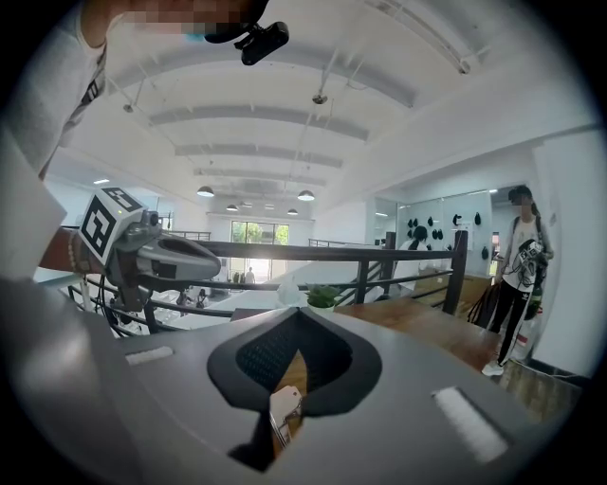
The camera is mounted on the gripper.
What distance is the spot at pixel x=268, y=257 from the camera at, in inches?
29.1 in
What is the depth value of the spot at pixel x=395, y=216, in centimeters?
398.8 cm
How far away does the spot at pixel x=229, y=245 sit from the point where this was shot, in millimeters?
693 mm
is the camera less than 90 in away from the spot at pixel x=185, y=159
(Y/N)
N
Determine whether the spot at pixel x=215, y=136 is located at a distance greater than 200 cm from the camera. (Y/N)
Y
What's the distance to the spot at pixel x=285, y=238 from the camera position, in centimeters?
622.3 cm
